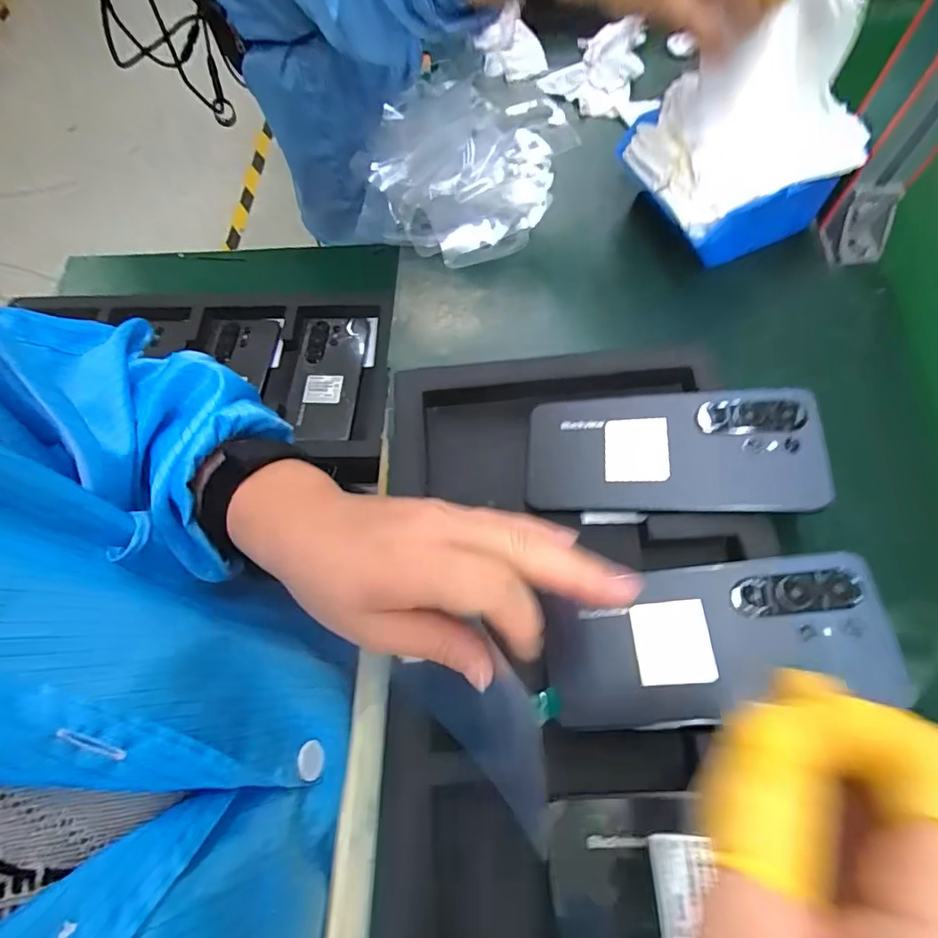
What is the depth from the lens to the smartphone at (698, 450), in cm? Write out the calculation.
Edge pixels: (528, 450), (827, 450)
Real span parallel to the image plane ≈ 18.4 cm
Span in pixels = 827 - 528 = 299 px
Focal length ≈ 500 px
Distance from the camera = focal length * real span / span in pixels = 500 * 18.4 / 299 = 30.8 cm
